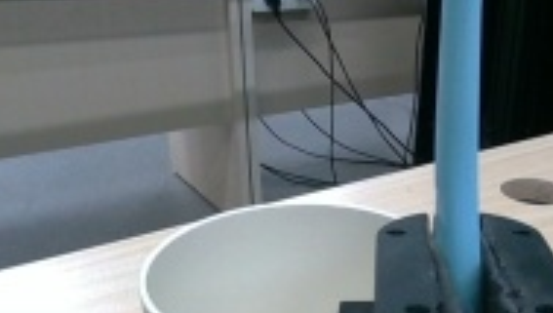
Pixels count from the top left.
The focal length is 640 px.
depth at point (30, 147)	1479 millimeters
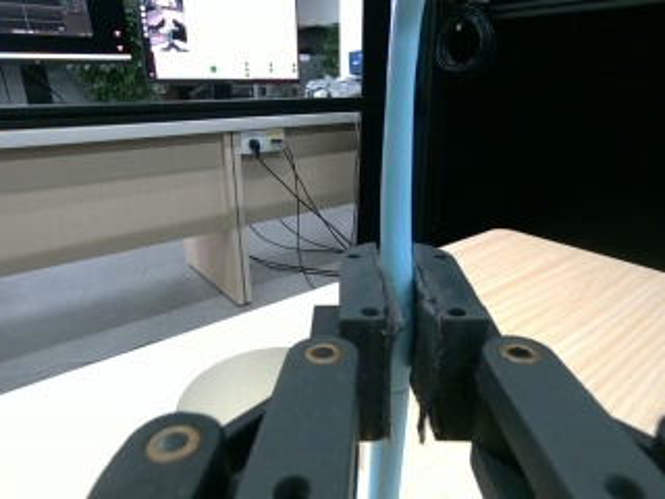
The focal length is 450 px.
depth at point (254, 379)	211 millimeters
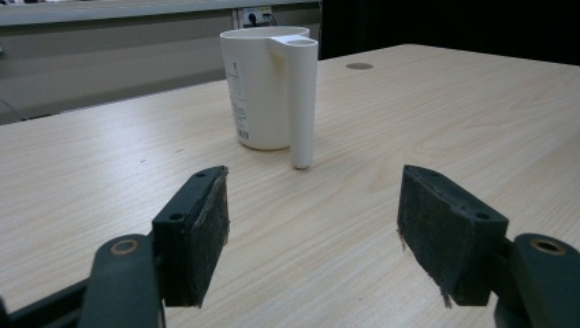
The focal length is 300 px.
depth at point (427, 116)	325 millimeters
